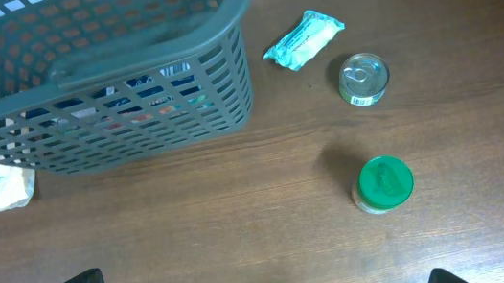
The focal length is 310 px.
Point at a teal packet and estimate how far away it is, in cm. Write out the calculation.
Position in the image: (303, 42)
Edges: (281, 64), (327, 16)
Size in the image = √((327 − 281)² + (64 − 16)²) = 66 px
Actual size ≈ 11.4 cm
Distance = focal length × actual size / size in the image = 310 × 11.4 / 66 = 53.5 cm
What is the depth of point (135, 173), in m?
0.53
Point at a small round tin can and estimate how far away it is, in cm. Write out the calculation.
Position in the image: (364, 71)
Edges: (364, 53), (364, 106)
Size in the image = 106 − 53 = 53 px
Actual size ≈ 8.2 cm
Distance = focal length × actual size / size in the image = 310 × 8.2 / 53 = 48.0 cm
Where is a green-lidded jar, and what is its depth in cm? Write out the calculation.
Position in the image: (381, 190)
Edges: (364, 167), (400, 203)
Size in the image = √((400 − 364)² + (203 − 167)²) = 51 px
Actual size ≈ 6.2 cm
Distance = focal length × actual size / size in the image = 310 × 6.2 / 51 = 37.7 cm
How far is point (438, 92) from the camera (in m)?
0.49
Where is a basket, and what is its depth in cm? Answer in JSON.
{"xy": [107, 82], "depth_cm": 24.7}
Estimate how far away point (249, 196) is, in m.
0.49
